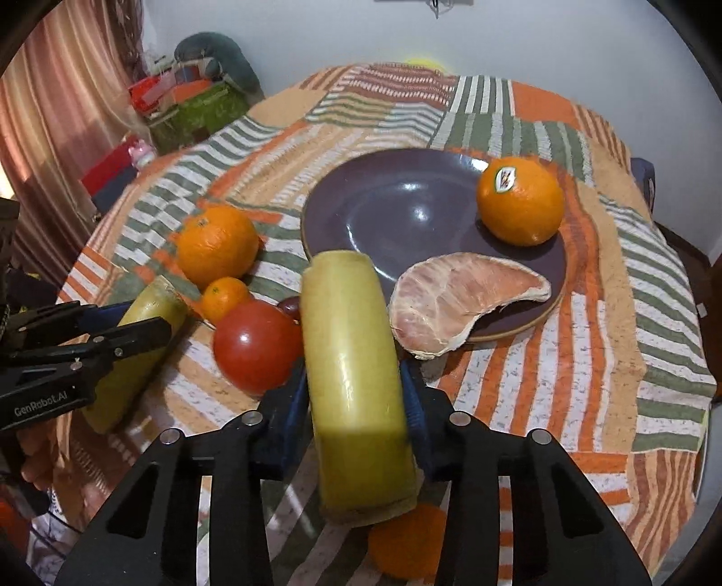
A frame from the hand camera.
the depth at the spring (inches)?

This photo doesn't show any spring.

From this vantage point, how far off is the red tomato (inches)?

Depth: 4.7 inches.

Where in the image can you see the peeled pomelo segment?

(456, 298)

Give a pixel on a purple plate, and its distance along the optical axis in inches.

(397, 212), 8.1 inches

